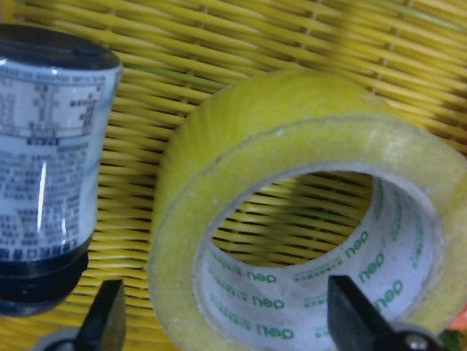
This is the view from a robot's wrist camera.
yellow basket pixel ... [281, 10]
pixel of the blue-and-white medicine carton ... no blue-and-white medicine carton in view
the small dark-capped bottle at [23, 170] side relative to gripper (left/right) ... left
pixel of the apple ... no apple in this image
the tape at [264, 121] L-R distance from jaws ... right: 0.9 centimetres
